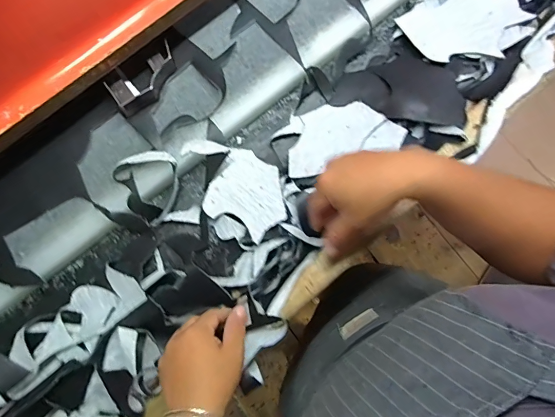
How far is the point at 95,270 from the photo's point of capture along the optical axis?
499mm

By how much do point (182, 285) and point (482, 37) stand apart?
20.53 inches

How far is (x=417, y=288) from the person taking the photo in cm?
51.0

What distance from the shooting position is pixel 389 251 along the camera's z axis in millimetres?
1385

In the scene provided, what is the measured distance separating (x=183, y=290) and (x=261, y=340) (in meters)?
0.114

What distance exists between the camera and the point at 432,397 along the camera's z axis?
9.19 inches

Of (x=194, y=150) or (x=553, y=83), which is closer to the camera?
(x=194, y=150)

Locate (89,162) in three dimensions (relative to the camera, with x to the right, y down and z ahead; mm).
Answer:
(-240, -59, 483)

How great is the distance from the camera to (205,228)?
0.494m

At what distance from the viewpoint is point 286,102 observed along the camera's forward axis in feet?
1.771

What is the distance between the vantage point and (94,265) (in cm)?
49.9

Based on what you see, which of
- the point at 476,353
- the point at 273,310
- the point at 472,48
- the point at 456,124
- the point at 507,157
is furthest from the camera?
the point at 507,157

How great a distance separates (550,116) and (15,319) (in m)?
1.856

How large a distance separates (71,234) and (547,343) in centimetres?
48.5

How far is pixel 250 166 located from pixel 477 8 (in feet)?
1.284

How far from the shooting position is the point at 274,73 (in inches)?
20.14

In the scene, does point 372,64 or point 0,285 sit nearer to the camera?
point 0,285

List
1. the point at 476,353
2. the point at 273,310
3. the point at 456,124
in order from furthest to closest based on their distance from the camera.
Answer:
1. the point at 456,124
2. the point at 273,310
3. the point at 476,353

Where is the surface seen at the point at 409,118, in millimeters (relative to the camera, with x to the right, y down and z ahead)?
(170, -116, 489)

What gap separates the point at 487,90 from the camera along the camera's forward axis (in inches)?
19.53

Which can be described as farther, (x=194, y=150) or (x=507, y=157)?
(x=507, y=157)

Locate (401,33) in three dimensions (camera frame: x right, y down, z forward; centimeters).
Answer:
(18.0, -25.4, 55.0)

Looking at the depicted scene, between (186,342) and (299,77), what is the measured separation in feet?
1.184
